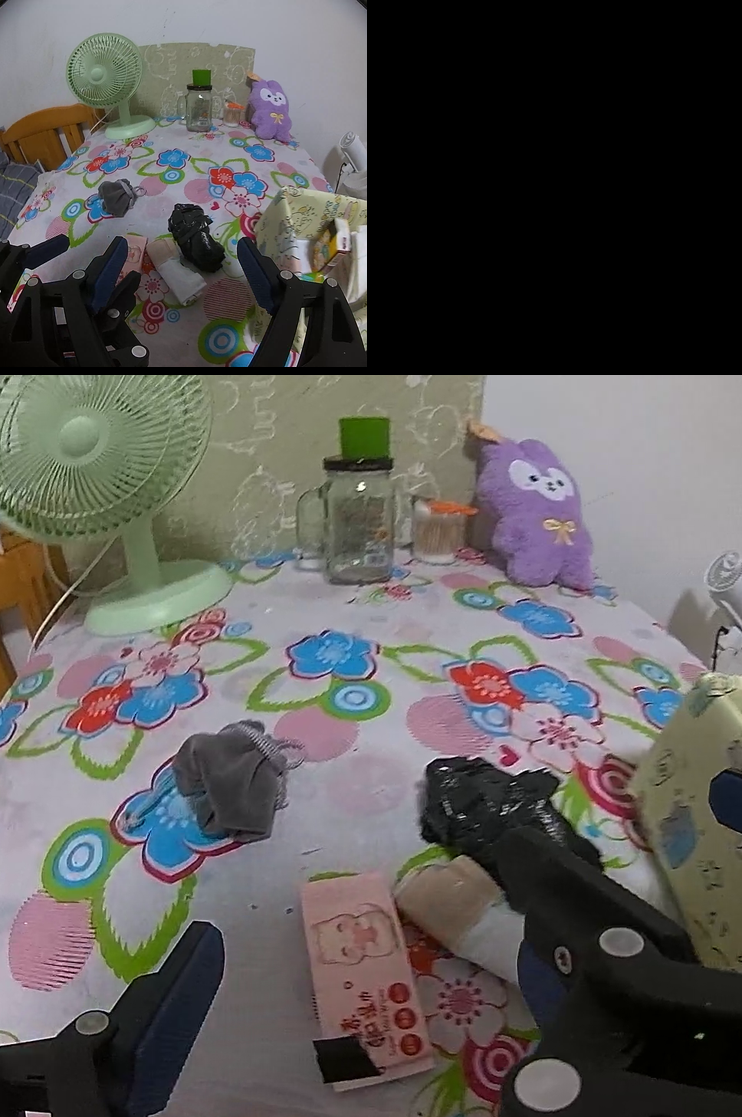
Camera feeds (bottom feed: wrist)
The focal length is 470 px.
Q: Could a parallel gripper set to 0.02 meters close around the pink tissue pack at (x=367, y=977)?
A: No.
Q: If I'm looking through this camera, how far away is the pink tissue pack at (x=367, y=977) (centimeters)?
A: Depth: 17.8 centimeters.
